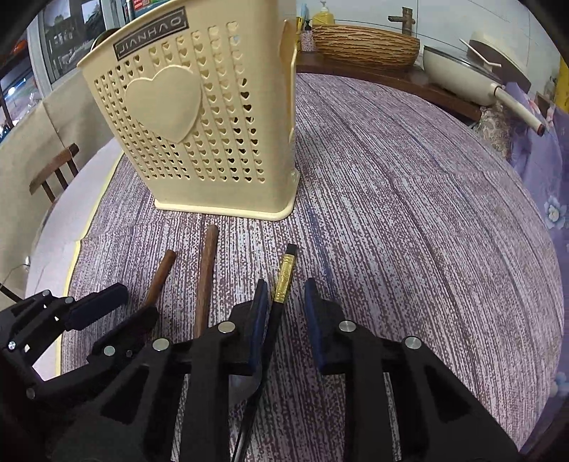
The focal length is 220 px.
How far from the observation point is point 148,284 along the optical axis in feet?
0.445

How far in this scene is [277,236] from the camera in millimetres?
154

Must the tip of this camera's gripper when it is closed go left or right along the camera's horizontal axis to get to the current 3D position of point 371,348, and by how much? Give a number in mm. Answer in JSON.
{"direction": "right", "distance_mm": 29}

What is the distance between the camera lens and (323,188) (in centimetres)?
17.9

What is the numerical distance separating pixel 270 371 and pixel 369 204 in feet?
0.460

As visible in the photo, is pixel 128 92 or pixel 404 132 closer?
pixel 128 92

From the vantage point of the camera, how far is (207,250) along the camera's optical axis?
0.147 metres

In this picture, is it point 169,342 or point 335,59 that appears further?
point 335,59

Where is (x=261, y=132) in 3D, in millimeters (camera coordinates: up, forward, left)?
(51, 105, 12)

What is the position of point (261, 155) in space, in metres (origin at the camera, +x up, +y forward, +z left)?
(0.042, 0.119, 0.013)

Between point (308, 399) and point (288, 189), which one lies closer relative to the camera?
point (308, 399)

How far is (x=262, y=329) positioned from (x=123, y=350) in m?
0.081

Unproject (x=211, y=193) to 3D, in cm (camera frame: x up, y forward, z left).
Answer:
(2.7, 15.5, 5.4)

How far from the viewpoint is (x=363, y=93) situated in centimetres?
33.0

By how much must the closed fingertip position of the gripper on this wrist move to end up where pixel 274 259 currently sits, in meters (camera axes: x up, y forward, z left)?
(0.017, 0.015, 0.008)

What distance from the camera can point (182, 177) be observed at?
14.6 centimetres

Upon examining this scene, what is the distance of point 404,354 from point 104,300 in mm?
169

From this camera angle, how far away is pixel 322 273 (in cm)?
13.5

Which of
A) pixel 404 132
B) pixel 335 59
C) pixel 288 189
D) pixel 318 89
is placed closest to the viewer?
pixel 288 189

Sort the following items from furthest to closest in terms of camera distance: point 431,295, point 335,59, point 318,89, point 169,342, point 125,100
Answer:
point 335,59, point 318,89, point 431,295, point 125,100, point 169,342

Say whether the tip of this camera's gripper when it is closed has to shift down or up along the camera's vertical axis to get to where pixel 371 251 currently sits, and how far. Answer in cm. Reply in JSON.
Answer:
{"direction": "up", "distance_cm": 2.2}

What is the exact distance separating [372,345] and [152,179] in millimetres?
185

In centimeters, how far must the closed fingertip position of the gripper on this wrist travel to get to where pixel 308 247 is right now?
3.4

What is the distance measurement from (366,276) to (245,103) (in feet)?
0.399

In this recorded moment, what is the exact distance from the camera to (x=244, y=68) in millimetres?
75

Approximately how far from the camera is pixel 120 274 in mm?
141

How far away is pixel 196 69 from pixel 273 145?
0.060 m
